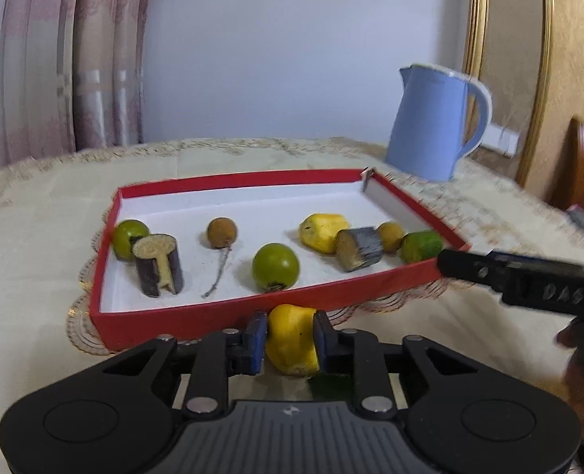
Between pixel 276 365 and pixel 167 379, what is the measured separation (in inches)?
3.20

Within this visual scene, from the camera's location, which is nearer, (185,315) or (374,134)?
(185,315)

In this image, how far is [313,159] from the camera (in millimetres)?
530

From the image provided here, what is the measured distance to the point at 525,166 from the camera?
90.9 centimetres

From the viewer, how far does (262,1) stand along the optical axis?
871 mm

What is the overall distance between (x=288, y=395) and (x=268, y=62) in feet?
3.742

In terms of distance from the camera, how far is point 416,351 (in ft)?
0.271

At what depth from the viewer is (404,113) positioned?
1.741 feet

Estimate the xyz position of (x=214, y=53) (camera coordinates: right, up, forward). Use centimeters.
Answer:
(-30.4, 72.9, 98.8)

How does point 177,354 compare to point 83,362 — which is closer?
point 177,354

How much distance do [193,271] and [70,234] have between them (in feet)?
0.514

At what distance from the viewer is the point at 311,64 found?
0.989m

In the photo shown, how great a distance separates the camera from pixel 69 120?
0.617m

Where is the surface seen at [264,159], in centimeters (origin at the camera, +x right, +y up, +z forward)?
(-4.6, 13.2, 49.1)

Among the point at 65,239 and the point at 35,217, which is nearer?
the point at 65,239

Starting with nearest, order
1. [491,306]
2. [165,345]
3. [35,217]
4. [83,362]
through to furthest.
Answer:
[165,345], [83,362], [491,306], [35,217]

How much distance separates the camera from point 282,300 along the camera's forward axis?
174 millimetres

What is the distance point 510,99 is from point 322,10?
0.777 m

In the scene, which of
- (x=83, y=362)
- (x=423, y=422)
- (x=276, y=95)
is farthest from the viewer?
(x=276, y=95)

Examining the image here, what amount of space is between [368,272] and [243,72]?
1.054 meters

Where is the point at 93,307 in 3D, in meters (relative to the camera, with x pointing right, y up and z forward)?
(-0.118, -0.041, 0.145)

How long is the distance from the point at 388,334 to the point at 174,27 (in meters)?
1.308

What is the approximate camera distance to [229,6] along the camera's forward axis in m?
0.885
